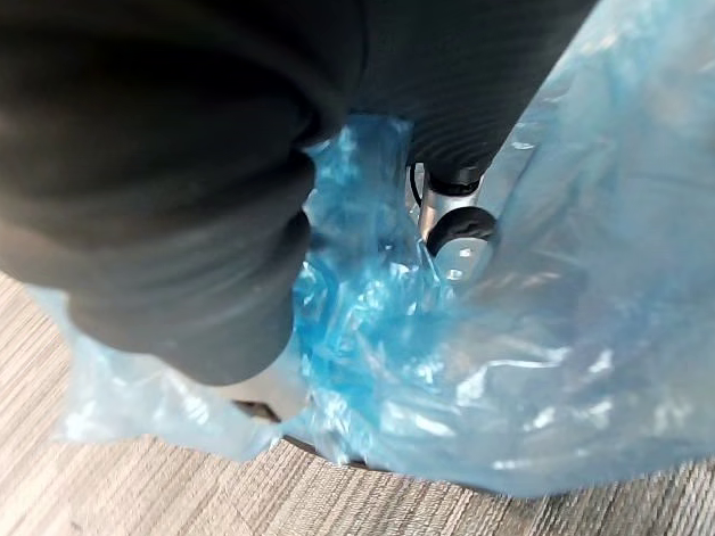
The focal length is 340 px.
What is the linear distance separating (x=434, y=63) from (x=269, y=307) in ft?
0.208

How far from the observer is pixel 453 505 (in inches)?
11.21

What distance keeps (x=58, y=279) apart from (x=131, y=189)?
0.066ft

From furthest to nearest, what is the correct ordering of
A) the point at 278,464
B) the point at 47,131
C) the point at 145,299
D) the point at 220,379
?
the point at 278,464, the point at 220,379, the point at 145,299, the point at 47,131

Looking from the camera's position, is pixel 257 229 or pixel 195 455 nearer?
pixel 257 229

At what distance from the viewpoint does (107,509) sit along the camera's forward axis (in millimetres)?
437

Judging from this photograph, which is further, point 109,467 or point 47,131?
point 109,467

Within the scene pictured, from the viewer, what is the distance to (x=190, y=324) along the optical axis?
0.252 feet

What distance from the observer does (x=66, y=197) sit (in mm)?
47

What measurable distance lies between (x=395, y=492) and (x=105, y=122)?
362 mm

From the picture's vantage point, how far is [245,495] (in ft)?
1.230

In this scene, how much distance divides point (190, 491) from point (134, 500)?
0.096 metres

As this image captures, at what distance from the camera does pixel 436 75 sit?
70 mm

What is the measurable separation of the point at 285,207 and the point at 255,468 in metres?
0.419

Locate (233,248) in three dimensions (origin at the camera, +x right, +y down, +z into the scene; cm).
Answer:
(-2.3, -0.3, 6.3)

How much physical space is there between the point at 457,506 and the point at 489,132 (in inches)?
12.22

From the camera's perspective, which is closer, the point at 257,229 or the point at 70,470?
the point at 257,229

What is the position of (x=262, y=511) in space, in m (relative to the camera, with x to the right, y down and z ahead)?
(-0.103, 0.265, 0.358)

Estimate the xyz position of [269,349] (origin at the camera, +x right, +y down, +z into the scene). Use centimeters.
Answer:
(-2.7, 2.6, 10.5)

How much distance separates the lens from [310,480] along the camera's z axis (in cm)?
35.5

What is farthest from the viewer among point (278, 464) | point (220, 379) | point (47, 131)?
point (278, 464)

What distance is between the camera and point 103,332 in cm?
6.9

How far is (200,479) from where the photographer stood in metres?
0.406
